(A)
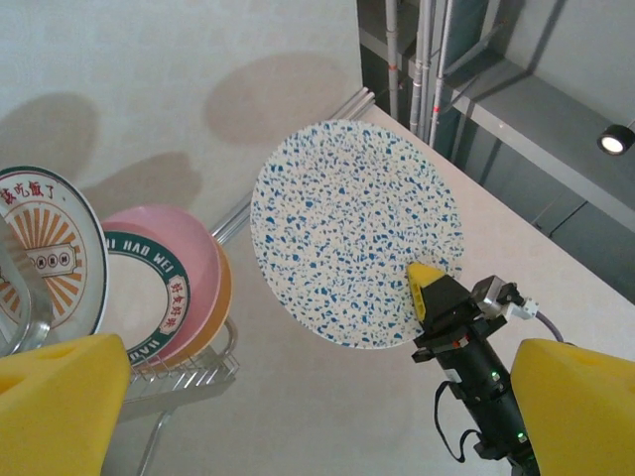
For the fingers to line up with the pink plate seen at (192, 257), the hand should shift 157 millimeters left.
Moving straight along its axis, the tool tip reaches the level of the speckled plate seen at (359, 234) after 309 millimeters.
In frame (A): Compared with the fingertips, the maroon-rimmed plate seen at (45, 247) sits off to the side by 238 millimeters left.
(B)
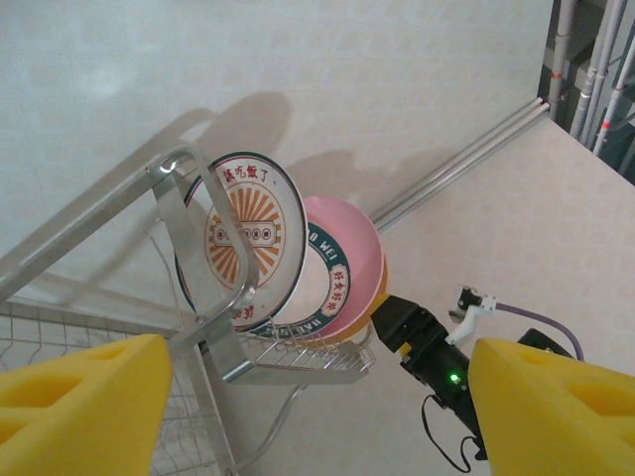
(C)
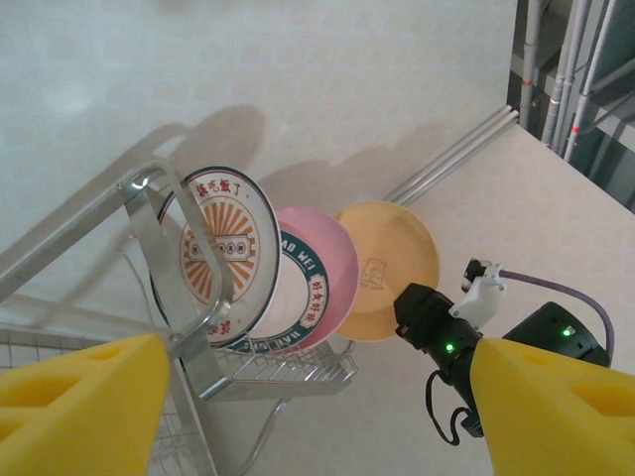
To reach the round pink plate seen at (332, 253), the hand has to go right.
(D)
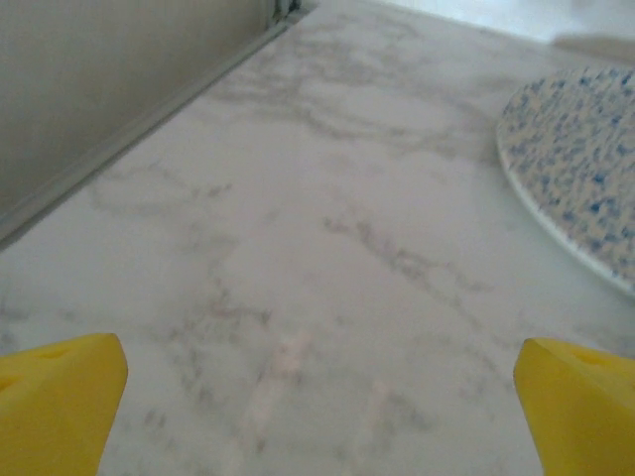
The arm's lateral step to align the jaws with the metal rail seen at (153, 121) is 128 millimeters left.
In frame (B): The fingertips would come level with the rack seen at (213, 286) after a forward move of 219 millimeters.
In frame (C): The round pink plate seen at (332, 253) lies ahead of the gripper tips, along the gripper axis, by 365 millimeters.
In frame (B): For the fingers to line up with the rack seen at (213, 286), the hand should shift 99 millimeters left.
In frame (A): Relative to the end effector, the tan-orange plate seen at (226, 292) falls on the left.
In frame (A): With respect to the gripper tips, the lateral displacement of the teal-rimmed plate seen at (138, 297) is 211 millimeters left.
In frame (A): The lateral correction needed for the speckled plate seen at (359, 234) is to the right.
